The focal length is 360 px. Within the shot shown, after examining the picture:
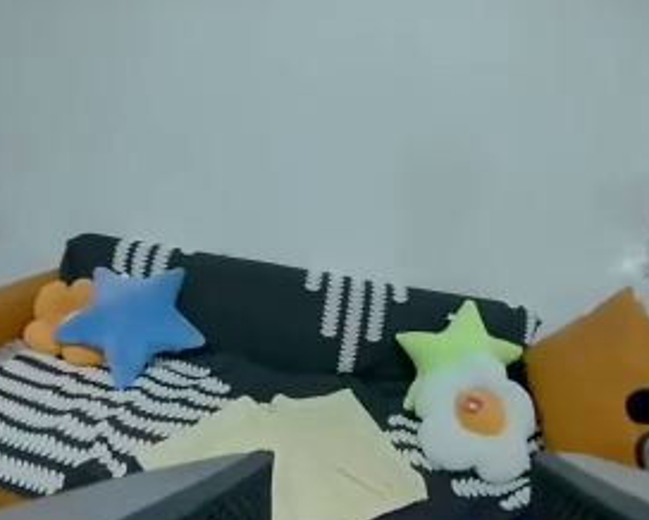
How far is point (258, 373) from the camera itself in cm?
95.8

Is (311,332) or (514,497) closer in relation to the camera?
(514,497)

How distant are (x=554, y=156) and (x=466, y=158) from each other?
29.8 centimetres

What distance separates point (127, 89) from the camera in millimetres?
994

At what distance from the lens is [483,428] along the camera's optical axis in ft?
2.240

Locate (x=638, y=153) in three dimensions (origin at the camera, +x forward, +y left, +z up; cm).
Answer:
(92.2, -104.4, 39.2)

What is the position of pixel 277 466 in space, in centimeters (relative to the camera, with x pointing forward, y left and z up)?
(62.9, 10.0, -38.8)

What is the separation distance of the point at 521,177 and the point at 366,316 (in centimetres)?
63.5

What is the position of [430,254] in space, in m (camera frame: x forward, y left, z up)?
(1.049, -0.317, 0.020)

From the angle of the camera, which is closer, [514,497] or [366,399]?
[514,497]

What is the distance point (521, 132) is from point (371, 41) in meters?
0.512

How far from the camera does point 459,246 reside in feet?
3.407

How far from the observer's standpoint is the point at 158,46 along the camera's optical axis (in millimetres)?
964

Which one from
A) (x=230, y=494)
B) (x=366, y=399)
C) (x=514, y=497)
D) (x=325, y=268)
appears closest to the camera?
(x=230, y=494)

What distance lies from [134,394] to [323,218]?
663mm

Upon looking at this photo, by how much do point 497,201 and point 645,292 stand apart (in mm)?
640

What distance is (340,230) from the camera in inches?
41.30

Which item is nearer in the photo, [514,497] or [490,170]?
[514,497]

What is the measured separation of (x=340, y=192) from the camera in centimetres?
102.4

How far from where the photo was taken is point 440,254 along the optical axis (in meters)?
1.047

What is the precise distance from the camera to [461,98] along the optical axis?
37.09 inches

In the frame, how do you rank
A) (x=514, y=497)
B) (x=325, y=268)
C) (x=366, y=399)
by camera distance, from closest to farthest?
(x=514, y=497)
(x=366, y=399)
(x=325, y=268)

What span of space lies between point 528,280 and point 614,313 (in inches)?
12.98
